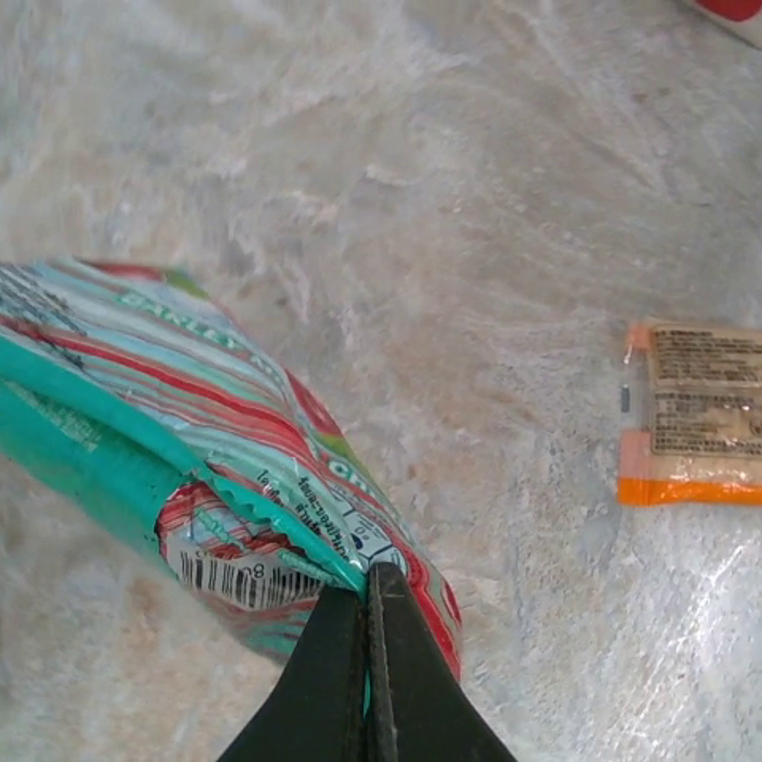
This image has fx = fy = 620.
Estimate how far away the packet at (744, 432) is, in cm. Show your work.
Real span: about 7.2 cm
Endpoints: (743, 503), (747, 330)
Span in the image = sqrt((747 - 743)^2 + (503 - 330)^2) = 173 px
Depth = focal length * real span / span in the image = 620 * 7.2 / 173 = 25.8 cm
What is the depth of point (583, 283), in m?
0.280
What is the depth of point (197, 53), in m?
0.316
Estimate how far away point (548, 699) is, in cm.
23.2
